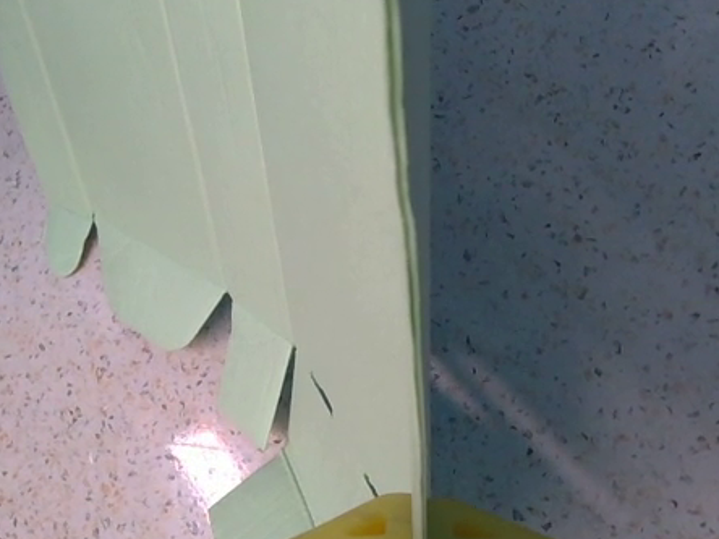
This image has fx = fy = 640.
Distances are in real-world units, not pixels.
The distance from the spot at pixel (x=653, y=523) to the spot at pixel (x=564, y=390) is 49 millimetres.
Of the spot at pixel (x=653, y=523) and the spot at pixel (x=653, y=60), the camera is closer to the spot at pixel (x=653, y=523).
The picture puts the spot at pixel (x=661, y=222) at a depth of 213 millimetres.
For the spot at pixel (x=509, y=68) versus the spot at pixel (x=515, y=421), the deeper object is the spot at pixel (x=509, y=68).
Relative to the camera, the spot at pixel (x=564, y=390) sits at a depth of 209 millimetres.
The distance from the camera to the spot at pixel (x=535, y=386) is 214 millimetres.
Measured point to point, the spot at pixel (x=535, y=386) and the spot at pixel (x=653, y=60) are 130 millimetres apart.
